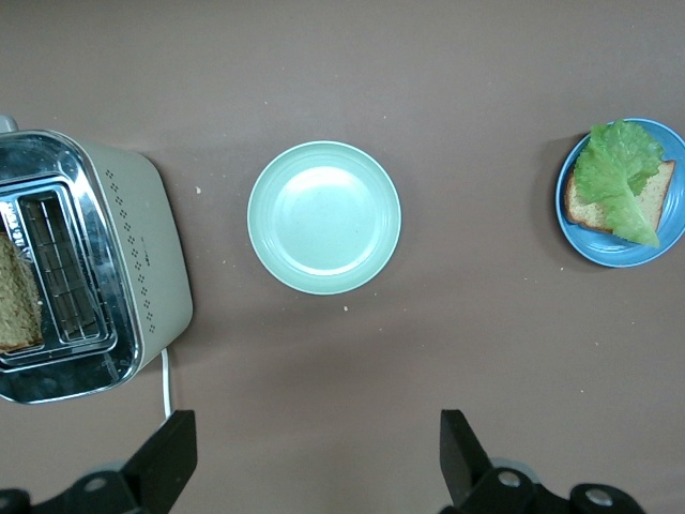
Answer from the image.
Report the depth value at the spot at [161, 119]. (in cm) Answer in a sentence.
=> The spot at [161, 119] is at a depth of 53.4 centimetres.
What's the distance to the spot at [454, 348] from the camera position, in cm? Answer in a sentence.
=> The distance between the lens and the spot at [454, 348] is 59.6 centimetres.
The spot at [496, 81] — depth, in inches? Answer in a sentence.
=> Looking through the camera, the spot at [496, 81] is about 21.5 inches away.
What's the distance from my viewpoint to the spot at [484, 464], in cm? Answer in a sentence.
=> Looking through the camera, the spot at [484, 464] is about 11.4 centimetres away.
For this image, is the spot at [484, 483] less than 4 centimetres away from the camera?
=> no
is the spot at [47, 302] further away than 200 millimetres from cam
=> yes
